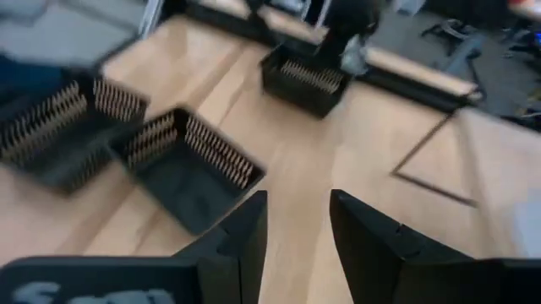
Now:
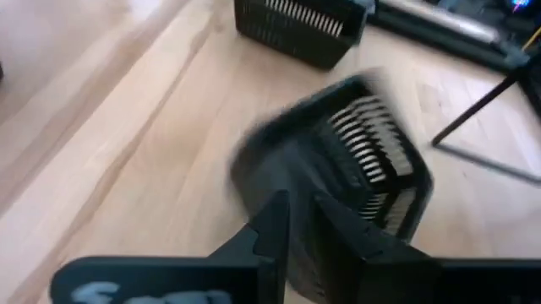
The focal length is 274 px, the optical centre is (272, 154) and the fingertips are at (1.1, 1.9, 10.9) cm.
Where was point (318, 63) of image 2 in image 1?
[316, 112]
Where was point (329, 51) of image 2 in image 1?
[323, 105]
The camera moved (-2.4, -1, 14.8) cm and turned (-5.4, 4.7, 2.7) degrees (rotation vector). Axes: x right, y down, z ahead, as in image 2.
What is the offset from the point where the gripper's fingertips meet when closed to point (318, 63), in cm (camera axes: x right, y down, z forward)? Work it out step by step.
Match in image 1: (316, 112)
Lens distortion: small
Without the rotation = (316, 112) rotated by (5.4, -4.7, -2.7) degrees = (291, 84)
Shift in x = 291 - 318 = -27 px
Pixels from centre = 291 - 272 = 19 px
Depth = (focal length × move right - pixels from centre × move ahead) / shift = (274 × (-2.4) - 19 × 14.8) / (-27) = (-657.6 - 281.2) / (-27) = -938.8 / (-27) = 34.8 cm
Right of the camera = (x - centre x) × depth / focal length = (318 - 272) × 34.8 / 274 = 5.8 cm
Down from the camera = (y - centre y) × depth / focal length = (63 - 154) × 34.8 / 274 = -11.6 cm
Offset = (right, down, depth) - fingertips = (5.8, -11.6, 34.8) - (1.1, 1.9, 10.9) = (4.7, -13.5, 23.9) cm
Between the fingers? no
